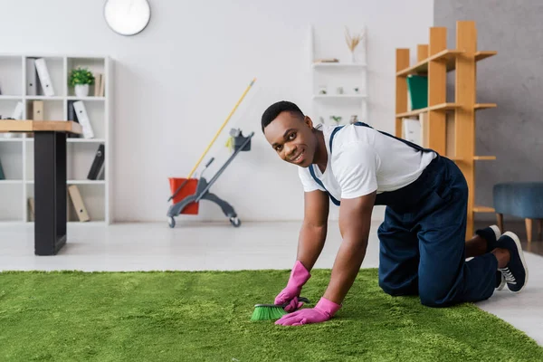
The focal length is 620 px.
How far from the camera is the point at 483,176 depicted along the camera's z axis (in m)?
5.56

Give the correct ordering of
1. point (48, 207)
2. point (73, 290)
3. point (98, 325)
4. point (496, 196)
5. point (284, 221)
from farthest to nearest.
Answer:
point (284, 221) → point (496, 196) → point (48, 207) → point (73, 290) → point (98, 325)

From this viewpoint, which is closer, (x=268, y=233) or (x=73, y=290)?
(x=73, y=290)

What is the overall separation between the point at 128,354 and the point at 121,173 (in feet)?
13.1

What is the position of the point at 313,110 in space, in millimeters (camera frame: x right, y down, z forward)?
(381, -634, 5566)

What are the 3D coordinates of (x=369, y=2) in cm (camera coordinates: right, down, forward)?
(90, -163, 562)

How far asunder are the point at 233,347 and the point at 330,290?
39 cm

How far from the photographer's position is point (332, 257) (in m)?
3.52

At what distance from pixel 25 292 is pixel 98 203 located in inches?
120

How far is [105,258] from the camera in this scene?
3.45 metres

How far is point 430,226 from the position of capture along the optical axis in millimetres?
2238

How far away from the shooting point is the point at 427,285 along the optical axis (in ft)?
7.28

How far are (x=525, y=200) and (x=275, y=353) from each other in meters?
3.17

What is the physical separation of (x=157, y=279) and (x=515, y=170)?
392 cm

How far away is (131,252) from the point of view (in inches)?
144

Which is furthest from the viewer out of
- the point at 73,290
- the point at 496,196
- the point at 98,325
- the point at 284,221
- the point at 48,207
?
the point at 284,221

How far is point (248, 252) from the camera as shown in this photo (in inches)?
145

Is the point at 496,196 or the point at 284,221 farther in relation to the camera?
the point at 284,221

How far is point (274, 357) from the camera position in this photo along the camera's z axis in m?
1.65

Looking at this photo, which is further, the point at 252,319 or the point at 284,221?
the point at 284,221

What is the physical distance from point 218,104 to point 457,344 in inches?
160

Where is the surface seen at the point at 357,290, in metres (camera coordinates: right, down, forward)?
(0.35, 0.45, 2.52)

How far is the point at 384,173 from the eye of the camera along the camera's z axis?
209 cm
